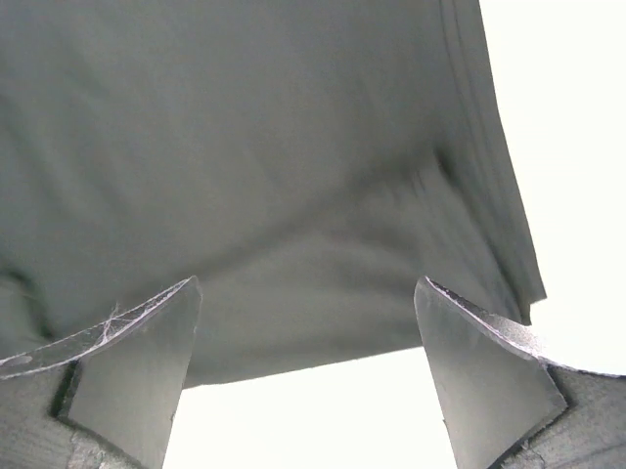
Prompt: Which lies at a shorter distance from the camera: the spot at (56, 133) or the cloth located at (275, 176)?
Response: the cloth located at (275, 176)

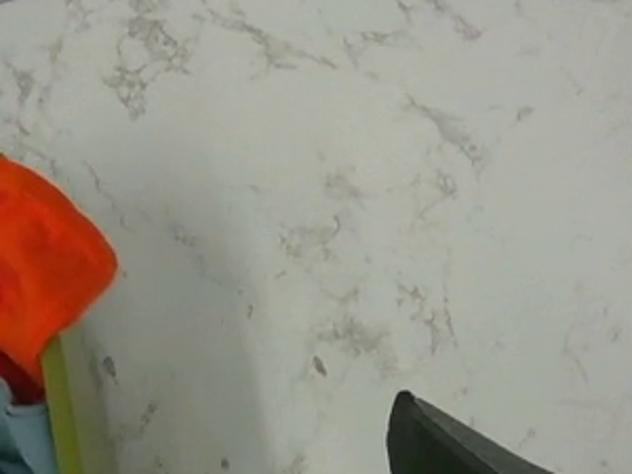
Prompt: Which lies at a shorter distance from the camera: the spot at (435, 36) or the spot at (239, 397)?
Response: the spot at (239, 397)

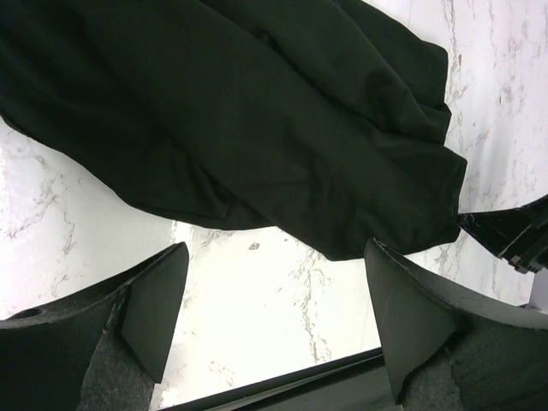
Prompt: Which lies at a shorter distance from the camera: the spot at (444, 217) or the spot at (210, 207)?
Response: the spot at (210, 207)

